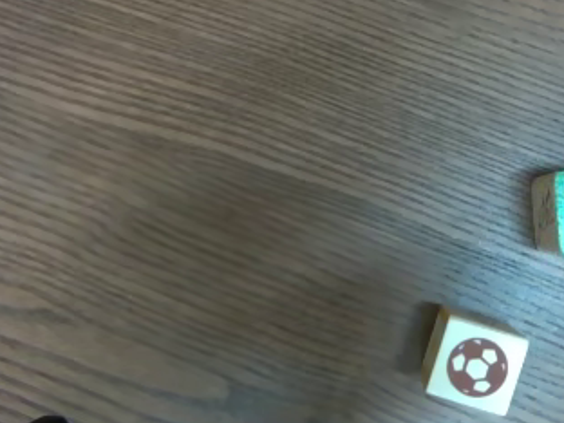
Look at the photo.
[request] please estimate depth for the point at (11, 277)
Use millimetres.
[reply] 260mm
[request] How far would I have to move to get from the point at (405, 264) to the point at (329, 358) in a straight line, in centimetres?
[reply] 5.0cm
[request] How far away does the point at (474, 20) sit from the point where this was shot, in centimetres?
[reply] 23.5cm
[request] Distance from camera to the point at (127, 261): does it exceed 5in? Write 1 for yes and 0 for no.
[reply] 1
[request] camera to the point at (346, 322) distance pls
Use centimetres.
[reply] 23.8cm
